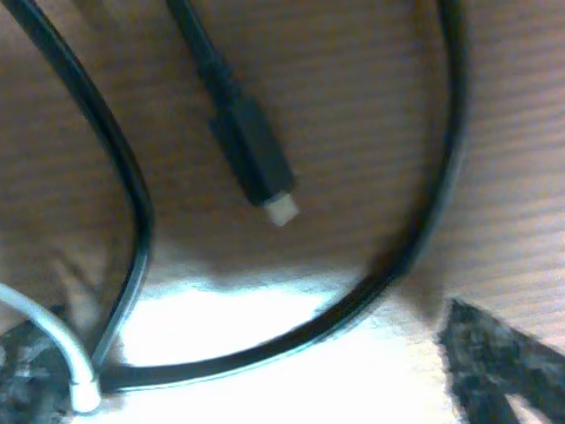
Operator: Determine the displacement, expressed in the gripper frame, that brings the fingertips to the black plug. [cm] Reply in plain English.
Robot: The fingertips need to go 0.1 centimeters to the left, 5.4 centimeters up and 0.8 centimeters forward.
